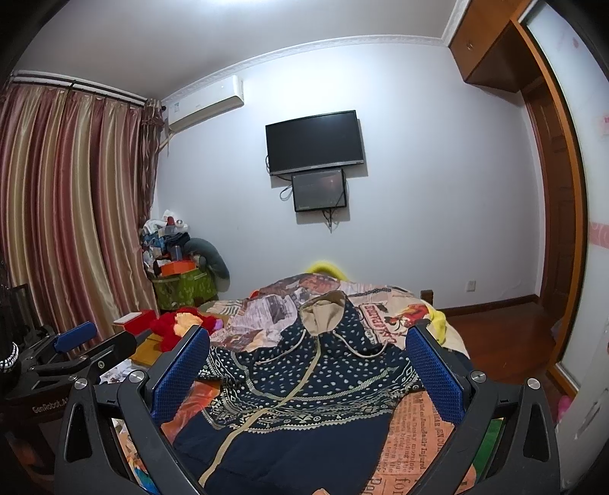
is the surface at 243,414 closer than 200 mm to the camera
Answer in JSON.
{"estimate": false}

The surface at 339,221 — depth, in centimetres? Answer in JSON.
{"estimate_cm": 176.3}

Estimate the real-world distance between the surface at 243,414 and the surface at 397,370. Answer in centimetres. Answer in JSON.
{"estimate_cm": 33.3}

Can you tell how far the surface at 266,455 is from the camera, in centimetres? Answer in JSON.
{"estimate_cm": 23.1}

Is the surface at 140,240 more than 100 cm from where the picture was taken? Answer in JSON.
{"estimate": true}

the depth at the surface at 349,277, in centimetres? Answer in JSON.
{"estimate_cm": 183.4}

